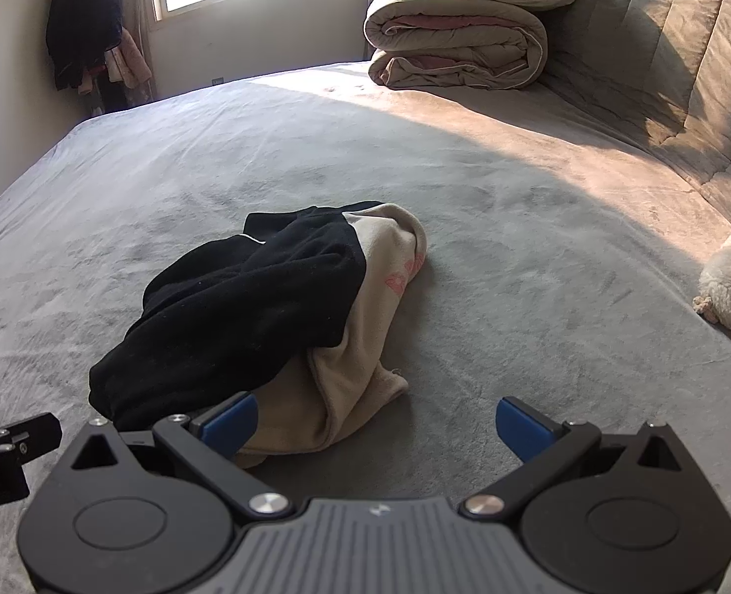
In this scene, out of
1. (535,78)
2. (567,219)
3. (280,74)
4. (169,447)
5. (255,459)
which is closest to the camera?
(169,447)

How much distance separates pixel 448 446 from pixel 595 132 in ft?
2.227

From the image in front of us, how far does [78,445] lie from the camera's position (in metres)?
0.062

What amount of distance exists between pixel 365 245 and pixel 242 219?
0.688 feet

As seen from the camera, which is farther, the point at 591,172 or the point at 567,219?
the point at 591,172

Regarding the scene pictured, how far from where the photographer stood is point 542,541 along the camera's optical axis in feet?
0.140

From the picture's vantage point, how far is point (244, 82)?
3.929 feet

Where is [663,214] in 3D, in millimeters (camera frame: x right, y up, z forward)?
(409, 118, 375)

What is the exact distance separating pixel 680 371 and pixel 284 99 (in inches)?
39.19

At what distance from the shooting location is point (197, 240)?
40.2 centimetres

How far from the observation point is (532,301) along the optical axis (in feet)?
0.973

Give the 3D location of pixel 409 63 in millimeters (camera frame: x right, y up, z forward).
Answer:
(111, 620, 830)

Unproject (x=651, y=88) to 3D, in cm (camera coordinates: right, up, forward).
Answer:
(59.0, 44.6, 49.9)

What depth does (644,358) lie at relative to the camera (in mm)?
236

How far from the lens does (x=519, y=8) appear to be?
2.283 feet

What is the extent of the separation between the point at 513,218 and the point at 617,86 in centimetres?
61.8

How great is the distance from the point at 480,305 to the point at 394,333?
7.9cm

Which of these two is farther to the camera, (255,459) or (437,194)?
(437,194)

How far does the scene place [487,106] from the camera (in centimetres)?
70.1

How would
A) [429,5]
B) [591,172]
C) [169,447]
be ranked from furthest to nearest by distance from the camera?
[429,5]
[591,172]
[169,447]

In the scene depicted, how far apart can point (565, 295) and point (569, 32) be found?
94.1 centimetres

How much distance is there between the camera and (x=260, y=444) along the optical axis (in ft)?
0.631

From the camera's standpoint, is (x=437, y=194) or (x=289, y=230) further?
(x=437, y=194)
